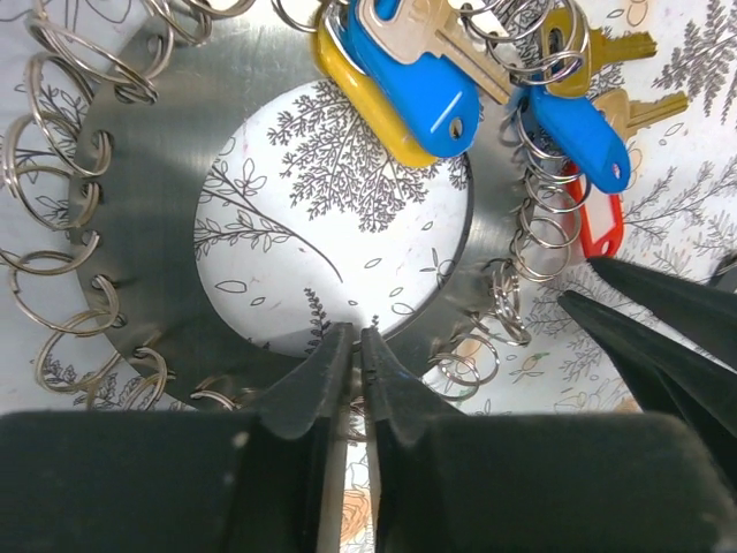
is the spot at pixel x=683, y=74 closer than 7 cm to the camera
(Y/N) N
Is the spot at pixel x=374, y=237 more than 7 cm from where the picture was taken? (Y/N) Y
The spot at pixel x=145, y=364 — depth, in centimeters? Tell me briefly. About 12.5 cm from the camera.
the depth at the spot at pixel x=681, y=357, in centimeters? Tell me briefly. Depth: 13.6 cm.
